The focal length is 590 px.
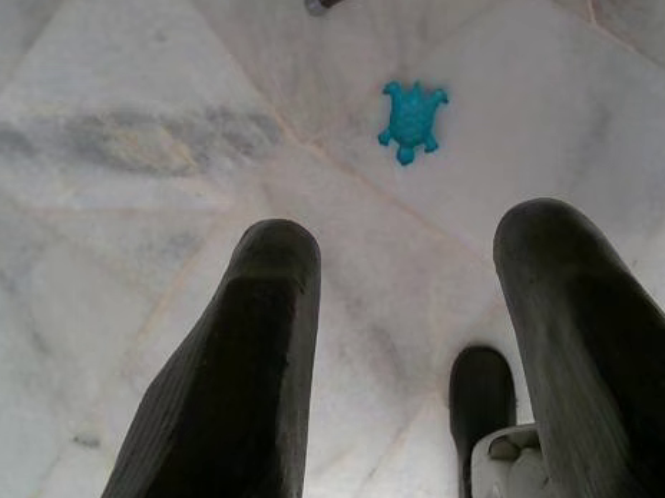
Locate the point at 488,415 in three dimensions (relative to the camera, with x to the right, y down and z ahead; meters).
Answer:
(0.156, 0.167, 0.597)

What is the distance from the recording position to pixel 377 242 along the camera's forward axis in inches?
25.74

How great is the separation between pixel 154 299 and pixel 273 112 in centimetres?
25.2

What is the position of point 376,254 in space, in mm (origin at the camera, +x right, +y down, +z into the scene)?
(49, 5, 654)

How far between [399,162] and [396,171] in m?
0.010

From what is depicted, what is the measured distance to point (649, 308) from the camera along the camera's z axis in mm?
80

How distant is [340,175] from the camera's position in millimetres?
659

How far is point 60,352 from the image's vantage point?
0.713 meters

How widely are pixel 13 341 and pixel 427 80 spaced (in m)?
0.561

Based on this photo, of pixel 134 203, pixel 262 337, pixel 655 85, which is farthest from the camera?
pixel 134 203

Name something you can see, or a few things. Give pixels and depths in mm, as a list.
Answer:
- small blue turtle toy (410,116): 640 mm
- pale marble floor (80,86): 708 mm

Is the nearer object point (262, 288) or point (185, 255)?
point (262, 288)

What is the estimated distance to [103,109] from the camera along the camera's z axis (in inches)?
27.69

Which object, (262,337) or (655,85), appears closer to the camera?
(262,337)

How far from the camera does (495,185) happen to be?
635 mm

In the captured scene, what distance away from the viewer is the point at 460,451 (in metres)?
0.617

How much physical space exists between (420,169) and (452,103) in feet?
0.265

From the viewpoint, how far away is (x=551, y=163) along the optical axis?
62.8cm
